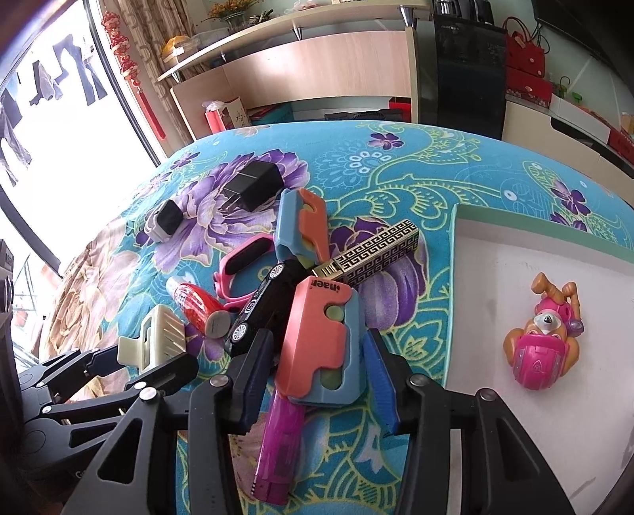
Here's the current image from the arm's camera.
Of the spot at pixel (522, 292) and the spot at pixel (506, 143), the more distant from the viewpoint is the spot at pixel (506, 143).
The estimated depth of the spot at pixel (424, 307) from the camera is 0.14 m.
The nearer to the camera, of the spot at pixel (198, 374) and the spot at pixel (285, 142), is the spot at pixel (198, 374).
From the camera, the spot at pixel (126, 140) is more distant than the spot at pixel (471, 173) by 0.85 m.
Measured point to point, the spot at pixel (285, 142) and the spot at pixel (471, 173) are 0.25 m apart.
